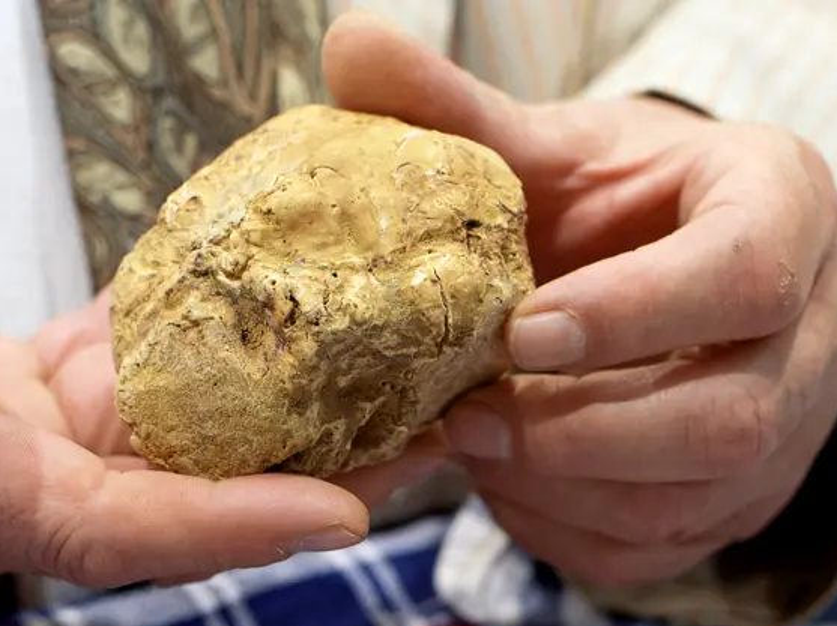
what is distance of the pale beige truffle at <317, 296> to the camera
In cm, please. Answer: Approx. 29.2 centimeters.
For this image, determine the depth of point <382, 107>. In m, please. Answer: Approx. 0.330 meters.
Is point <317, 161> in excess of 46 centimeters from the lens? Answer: No.
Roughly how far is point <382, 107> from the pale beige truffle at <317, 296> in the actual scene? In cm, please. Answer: Approx. 5.8 centimeters.
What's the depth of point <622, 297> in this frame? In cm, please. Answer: Approx. 31.6 centimeters.
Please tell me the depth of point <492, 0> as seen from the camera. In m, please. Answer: Approx. 0.431 meters.
